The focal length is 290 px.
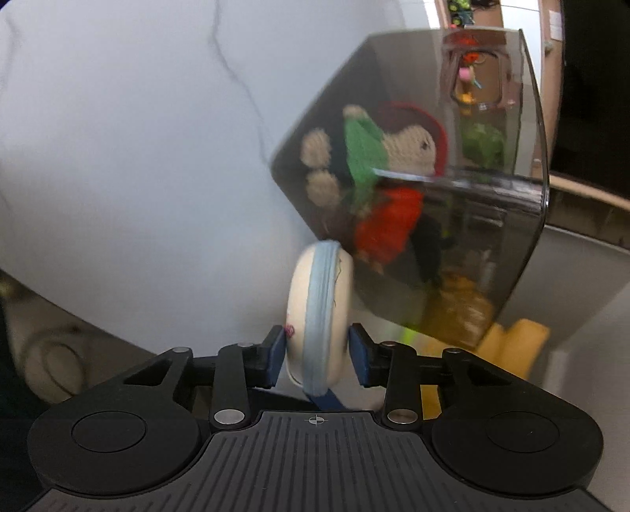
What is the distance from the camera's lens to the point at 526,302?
9.137 feet

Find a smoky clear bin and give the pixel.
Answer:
(484, 244)

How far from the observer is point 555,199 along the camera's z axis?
173.7cm

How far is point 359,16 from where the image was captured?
0.190 m

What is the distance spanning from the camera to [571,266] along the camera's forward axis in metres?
2.106

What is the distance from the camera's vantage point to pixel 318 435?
2.32 inches

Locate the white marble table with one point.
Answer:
(138, 158)

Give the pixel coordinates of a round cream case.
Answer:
(320, 315)

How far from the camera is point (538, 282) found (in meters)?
2.485

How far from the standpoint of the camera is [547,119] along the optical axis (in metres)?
1.339

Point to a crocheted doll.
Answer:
(378,152)

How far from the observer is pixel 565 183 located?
57.08 inches

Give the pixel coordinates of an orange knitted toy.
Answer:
(390,225)
